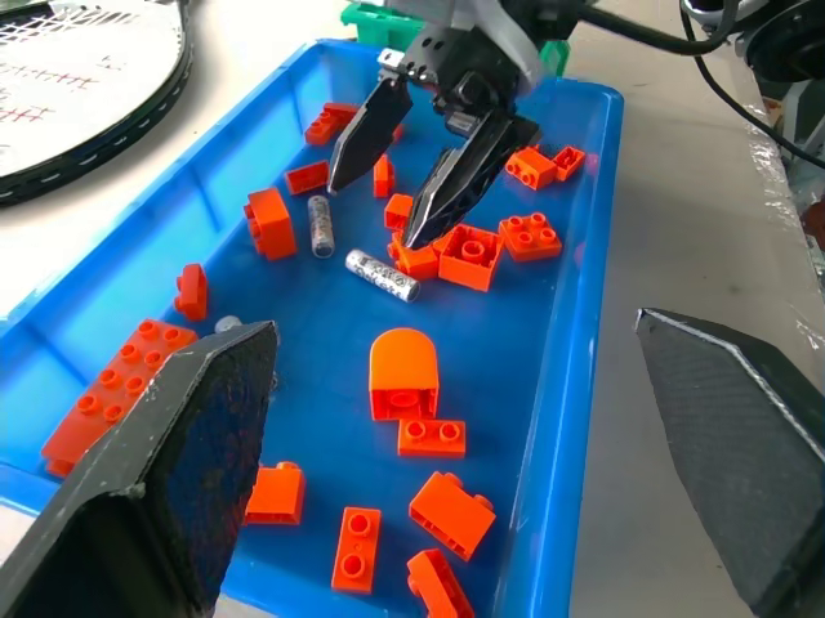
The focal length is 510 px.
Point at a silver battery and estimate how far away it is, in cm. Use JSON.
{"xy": [382, 276], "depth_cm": 28.0}
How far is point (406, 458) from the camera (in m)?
0.22
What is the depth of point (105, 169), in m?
0.37
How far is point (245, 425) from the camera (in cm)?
8.2
